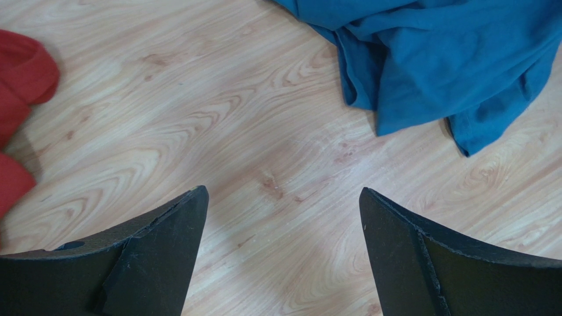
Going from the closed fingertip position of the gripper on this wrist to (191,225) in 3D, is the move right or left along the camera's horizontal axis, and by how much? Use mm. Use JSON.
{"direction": "left", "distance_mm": 40}

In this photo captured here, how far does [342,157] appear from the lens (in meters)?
0.311

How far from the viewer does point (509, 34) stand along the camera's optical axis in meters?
0.246

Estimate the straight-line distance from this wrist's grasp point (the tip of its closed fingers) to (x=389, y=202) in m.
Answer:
0.053

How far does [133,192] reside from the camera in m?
0.287

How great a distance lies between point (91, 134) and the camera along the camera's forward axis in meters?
0.288

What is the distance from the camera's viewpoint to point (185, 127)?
11.72 inches

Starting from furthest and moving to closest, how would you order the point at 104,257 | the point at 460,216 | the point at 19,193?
1. the point at 460,216
2. the point at 19,193
3. the point at 104,257

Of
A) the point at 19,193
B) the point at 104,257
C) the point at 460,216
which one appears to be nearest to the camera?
the point at 104,257

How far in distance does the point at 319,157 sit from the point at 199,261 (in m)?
0.165

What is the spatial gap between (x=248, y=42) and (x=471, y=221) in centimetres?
32.0

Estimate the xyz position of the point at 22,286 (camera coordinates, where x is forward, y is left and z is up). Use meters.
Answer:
(0.048, 0.045, -0.022)

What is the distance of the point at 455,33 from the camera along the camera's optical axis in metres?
0.249

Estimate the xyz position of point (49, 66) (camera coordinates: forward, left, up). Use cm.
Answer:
(26.9, 22.5, 9.0)

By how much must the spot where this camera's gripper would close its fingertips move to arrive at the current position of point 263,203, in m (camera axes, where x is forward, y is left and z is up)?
(0.150, 0.022, -0.026)

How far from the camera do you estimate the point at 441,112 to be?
0.271 metres

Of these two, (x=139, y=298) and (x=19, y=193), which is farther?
(x=19, y=193)

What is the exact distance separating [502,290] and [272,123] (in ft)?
0.880

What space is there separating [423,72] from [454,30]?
0.136ft

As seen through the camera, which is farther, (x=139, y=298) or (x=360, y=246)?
(x=360, y=246)

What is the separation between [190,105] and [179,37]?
76 millimetres

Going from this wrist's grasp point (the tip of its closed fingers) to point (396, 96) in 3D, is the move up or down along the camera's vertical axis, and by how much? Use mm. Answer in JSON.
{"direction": "up", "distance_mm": 82}

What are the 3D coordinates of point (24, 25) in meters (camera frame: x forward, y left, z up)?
(0.290, 0.267, 0.138)

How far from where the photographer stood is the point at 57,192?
11.01 inches

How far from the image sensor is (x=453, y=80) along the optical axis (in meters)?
0.256

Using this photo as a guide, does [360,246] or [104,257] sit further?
[360,246]

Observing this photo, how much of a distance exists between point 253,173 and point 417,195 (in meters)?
0.184
